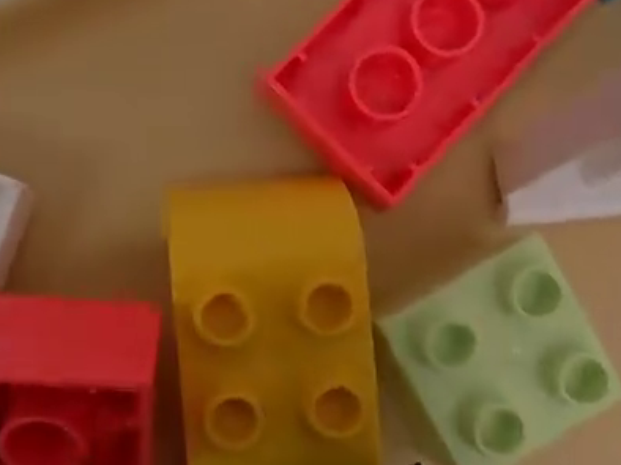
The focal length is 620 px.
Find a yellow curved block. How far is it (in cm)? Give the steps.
Location: (276, 353)
Edge pixels: (178, 360), (372, 341)
Size in the image = sqrt((372 - 178)**2 + (360 - 341)**2) = 195 px
Real size ~ 3.1 cm
Distance from the camera = focal length * real size / size in the image = 620 * 3.1 / 195 = 9.9 cm
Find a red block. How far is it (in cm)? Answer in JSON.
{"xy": [41, 407], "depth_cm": 8.6}
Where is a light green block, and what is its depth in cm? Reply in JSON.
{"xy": [500, 360], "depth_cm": 10.1}
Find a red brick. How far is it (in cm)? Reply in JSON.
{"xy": [448, 29], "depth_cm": 11.2}
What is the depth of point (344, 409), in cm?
9.8
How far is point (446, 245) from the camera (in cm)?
12.2
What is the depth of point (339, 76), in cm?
11.0
